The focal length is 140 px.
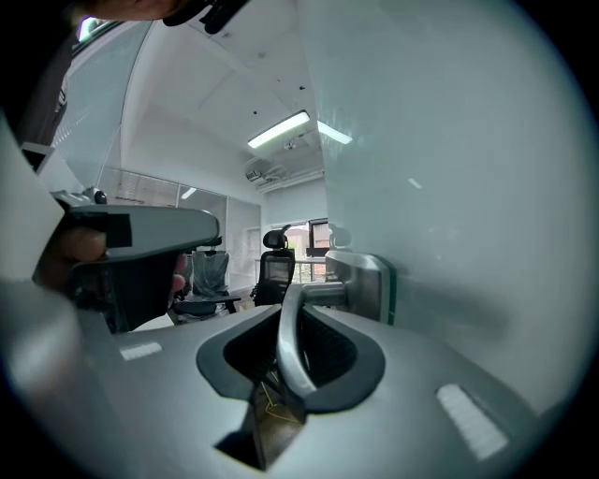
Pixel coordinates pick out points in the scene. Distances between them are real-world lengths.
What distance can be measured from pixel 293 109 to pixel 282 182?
189.7 cm

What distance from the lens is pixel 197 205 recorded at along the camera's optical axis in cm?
279.7

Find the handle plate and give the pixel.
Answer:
(363,280)

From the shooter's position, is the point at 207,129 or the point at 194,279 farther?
the point at 207,129

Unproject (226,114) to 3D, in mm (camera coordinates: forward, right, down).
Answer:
(2185, -1456, -2511)

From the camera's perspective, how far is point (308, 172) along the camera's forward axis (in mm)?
3443

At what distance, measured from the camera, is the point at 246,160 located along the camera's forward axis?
12.486 ft

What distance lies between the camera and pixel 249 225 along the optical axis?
3939 millimetres

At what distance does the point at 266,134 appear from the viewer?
80.34 inches

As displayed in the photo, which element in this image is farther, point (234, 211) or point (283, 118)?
point (234, 211)

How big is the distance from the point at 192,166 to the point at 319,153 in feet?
10.409

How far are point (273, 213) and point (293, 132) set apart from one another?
238.8 centimetres

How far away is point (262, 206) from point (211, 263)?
3073 mm

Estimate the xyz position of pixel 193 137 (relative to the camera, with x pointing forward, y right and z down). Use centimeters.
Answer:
(247.2, -244.1, -235.0)

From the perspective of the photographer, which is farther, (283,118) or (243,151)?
(243,151)

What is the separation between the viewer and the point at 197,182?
2730 millimetres

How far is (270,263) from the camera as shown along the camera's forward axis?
109.9cm

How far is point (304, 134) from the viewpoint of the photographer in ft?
7.355
